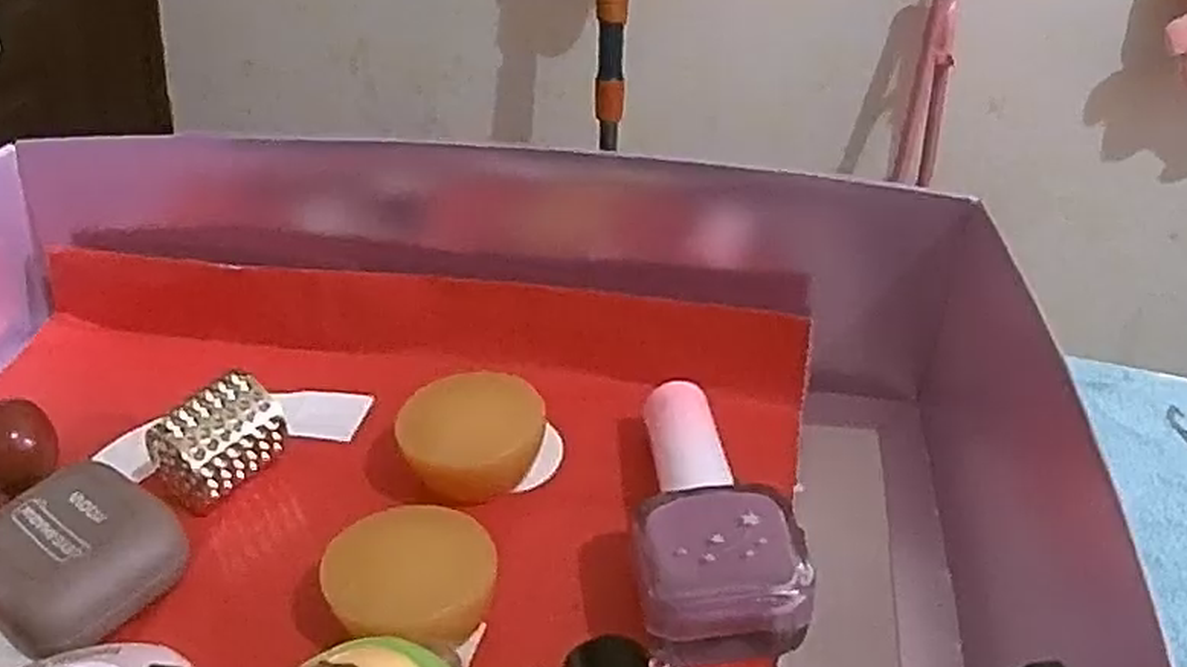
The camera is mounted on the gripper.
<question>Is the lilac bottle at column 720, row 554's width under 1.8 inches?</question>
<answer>yes</answer>
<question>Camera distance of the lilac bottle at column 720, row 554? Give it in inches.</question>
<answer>7.3</answer>
